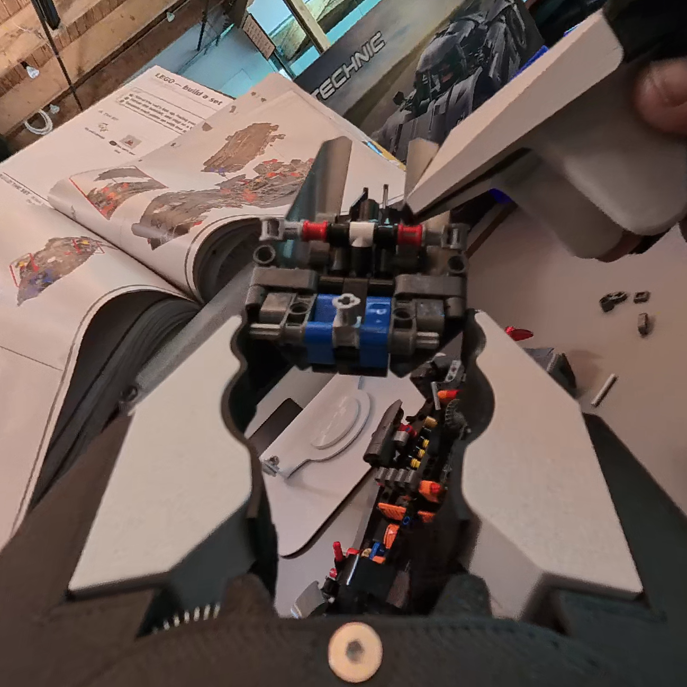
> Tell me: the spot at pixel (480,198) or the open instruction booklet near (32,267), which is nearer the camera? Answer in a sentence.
Between the spot at pixel (480,198) and the open instruction booklet near (32,267), the lens is nearest to the open instruction booklet near (32,267).
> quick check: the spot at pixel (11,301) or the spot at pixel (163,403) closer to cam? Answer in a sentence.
The nearer to the camera, of the spot at pixel (11,301) and the spot at pixel (163,403), is the spot at pixel (163,403).
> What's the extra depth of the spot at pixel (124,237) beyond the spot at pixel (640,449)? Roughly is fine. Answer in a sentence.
The additional distance from the camera to the spot at pixel (124,237), beyond the spot at pixel (640,449), is 4 inches.
